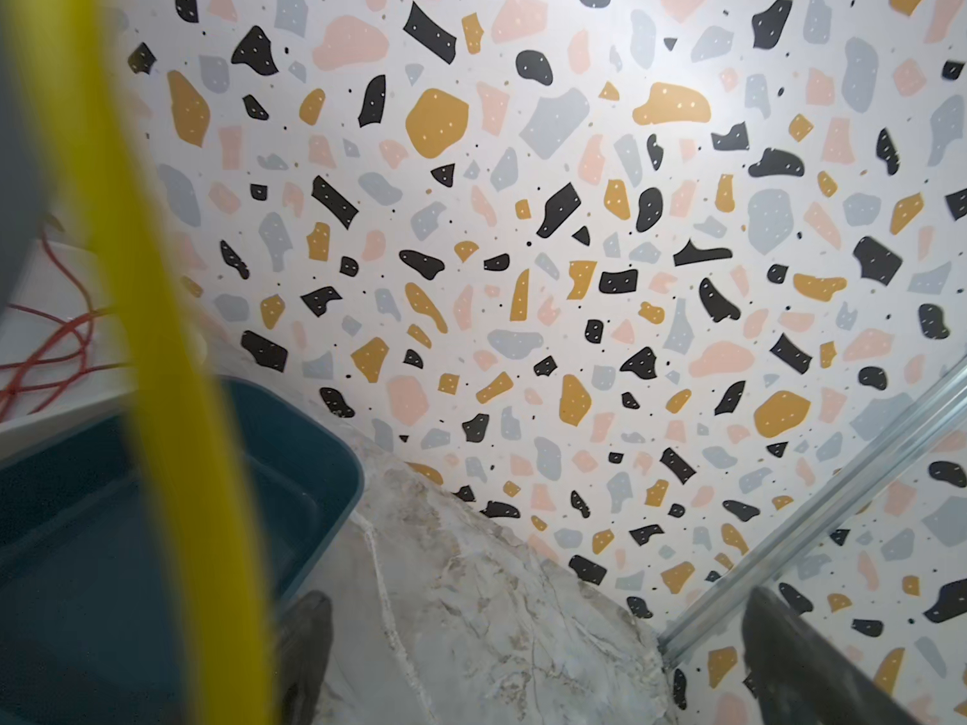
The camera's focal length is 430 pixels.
Operator: Where is the blue tray at (55, 626) relative to my fingertips, in my own frame?
Robot: Left by 27.0 cm / down by 14.6 cm / forward by 9.7 cm
